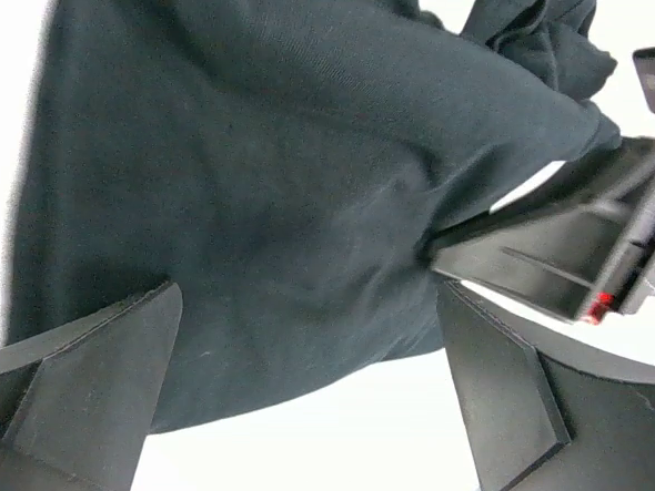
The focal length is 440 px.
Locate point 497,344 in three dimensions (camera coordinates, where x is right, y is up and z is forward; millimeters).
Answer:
(39, -23, 101)

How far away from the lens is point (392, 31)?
0.15m

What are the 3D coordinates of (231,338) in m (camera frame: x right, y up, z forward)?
(-0.041, -0.039, 0.186)

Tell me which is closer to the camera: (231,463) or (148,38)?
(148,38)

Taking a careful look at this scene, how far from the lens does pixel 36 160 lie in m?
0.12

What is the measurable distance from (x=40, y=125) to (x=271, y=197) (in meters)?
0.08

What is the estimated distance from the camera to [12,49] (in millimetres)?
104

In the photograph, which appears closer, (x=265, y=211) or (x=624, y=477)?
(x=624, y=477)

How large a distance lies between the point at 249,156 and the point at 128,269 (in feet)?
0.19

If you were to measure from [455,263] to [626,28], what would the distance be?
0.719 ft

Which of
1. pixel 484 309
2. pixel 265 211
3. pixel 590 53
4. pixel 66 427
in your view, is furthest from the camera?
pixel 590 53

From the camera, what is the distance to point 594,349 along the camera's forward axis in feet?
0.28

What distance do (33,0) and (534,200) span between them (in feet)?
0.73

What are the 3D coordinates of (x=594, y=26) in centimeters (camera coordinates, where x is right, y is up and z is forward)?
(16.8, 13.9, 27.2)

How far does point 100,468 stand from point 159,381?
37 millimetres

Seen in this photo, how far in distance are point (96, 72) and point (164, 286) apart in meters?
0.07

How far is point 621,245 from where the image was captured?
21.0 centimetres

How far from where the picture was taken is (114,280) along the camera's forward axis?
14.5 cm

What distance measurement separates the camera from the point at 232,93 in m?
0.14

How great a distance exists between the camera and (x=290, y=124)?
0.511 feet

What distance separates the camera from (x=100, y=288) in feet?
0.47

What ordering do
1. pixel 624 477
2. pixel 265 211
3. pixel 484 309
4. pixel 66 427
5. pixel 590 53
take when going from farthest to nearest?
1. pixel 590 53
2. pixel 265 211
3. pixel 484 309
4. pixel 66 427
5. pixel 624 477
